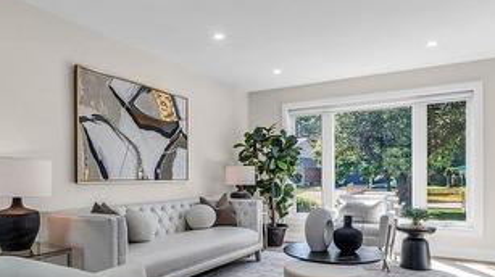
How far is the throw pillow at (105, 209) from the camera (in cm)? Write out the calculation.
Edge pixels: (90, 211), (120, 213)
Real span ≈ 27.5 cm
Apparent span = sqrt((120 - 90)^2 + (213 - 211)^2) = 30 px
Focal length ≈ 350 px
Depth = focal length * real span / apparent span = 350 * 27.5 / 30 = 320.8 cm
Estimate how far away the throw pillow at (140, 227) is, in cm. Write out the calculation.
Edge pixels: (139, 209), (139, 243)
Real span ≈ 32.9 cm
Apparent span = 243 - 209 = 34 px
Depth = focal length * real span / apparent span = 350 * 32.9 / 34 = 338.7 cm
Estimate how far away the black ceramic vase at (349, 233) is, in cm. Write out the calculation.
Edge pixels: (347, 214), (347, 256)
Real span ≈ 33.7 cm
Apparent span = 256 - 214 = 42 px
Depth = focal length * real span / apparent span = 350 * 33.7 / 42 = 280.8 cm
